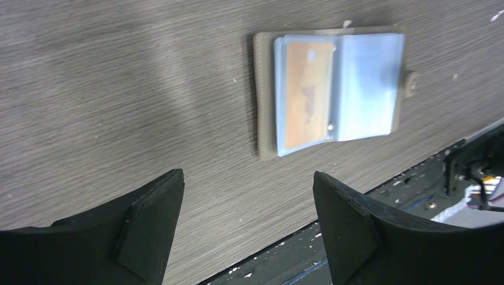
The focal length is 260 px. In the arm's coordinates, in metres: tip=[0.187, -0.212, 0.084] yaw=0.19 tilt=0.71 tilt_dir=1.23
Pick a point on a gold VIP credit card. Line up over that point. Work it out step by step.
Gold VIP credit card: at (308, 76)
Going straight down, the gripper lands at: (212, 143)
Offset right in the image ≈ 0.071 m
Offset up in the image ≈ 0.053 m
Image right, in the arm's axes = (cos(yaw), sin(yaw)) = (cos(0.19), sin(0.19)) = (0.982, 0.189)
Image up, in the arm's axes = (-sin(yaw), cos(yaw)) = (-0.189, 0.982)
Move = offset right × image right + offset up × image up = 0.071 × (0.982, 0.189) + 0.053 × (-0.189, 0.982) = (0.060, 0.065) m
Target = tip + move = (0.187, -0.212) + (0.060, 0.065) = (0.247, -0.147) m
Distance to move = √(0.060² + 0.065²) = 0.088 m
Already lined up (within 0.02 m)? 0.088 ≥ 0.02, so no
